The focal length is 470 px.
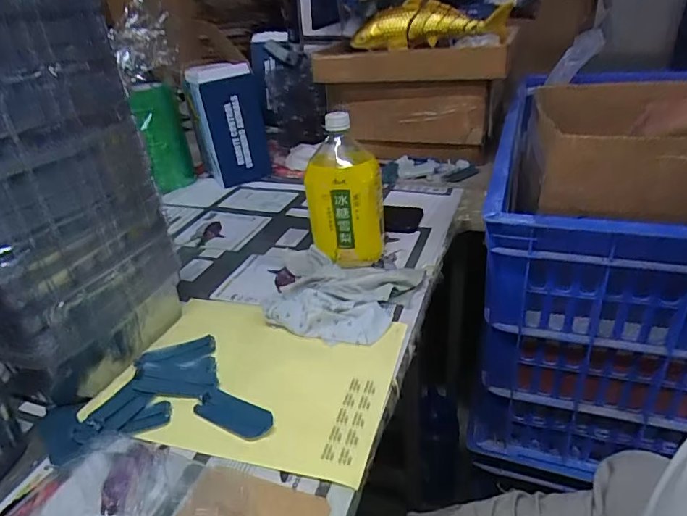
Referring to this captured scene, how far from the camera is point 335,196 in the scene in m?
0.598

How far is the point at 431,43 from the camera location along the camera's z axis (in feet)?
2.958

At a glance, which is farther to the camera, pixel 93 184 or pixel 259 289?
pixel 259 289

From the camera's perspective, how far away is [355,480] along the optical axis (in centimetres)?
37.0

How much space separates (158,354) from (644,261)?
54.3 cm

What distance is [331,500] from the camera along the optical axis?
360 millimetres

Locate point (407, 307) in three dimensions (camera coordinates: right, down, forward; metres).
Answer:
(0.076, 0.060, 0.564)

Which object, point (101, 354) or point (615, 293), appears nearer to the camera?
point (101, 354)

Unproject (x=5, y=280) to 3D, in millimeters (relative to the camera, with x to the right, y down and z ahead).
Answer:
(-278, 18, 387)

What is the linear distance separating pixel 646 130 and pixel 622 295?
0.685 feet

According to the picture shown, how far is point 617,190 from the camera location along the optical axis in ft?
1.753

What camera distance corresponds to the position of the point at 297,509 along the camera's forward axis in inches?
14.00

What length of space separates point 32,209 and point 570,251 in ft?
1.775

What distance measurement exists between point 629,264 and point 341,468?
0.388 metres

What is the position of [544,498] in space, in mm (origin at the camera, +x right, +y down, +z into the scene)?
(213, 256, 500)

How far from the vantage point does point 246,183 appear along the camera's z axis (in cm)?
96.5

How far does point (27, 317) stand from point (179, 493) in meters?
0.203

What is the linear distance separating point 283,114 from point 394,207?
0.478 meters

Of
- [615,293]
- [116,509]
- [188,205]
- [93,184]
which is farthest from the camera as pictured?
[188,205]

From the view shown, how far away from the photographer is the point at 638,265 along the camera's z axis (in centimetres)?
52.3

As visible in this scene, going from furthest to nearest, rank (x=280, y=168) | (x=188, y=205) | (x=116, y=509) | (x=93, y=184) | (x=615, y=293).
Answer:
(x=280, y=168) > (x=188, y=205) > (x=615, y=293) > (x=93, y=184) > (x=116, y=509)

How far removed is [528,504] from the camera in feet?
1.633
